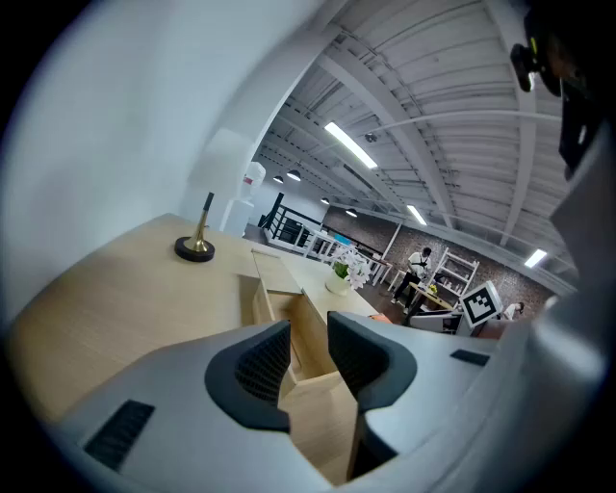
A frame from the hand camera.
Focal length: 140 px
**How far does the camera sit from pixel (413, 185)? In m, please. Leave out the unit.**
2.995

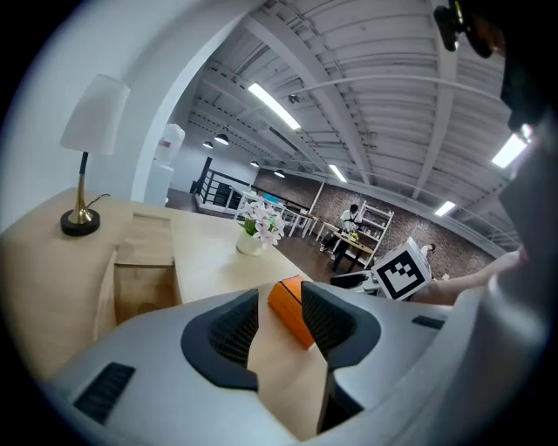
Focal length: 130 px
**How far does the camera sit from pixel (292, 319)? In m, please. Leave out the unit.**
0.255

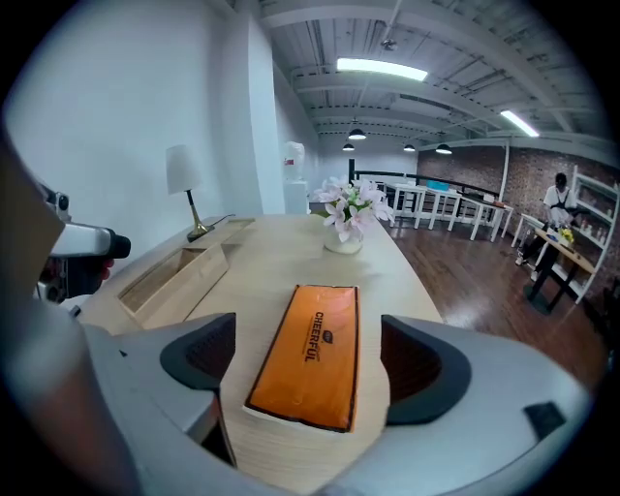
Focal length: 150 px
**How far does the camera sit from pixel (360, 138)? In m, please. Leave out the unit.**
3.316

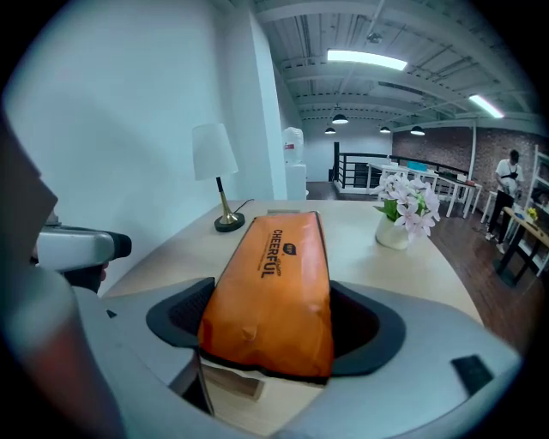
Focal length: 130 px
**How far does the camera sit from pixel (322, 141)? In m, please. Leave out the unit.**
4.397

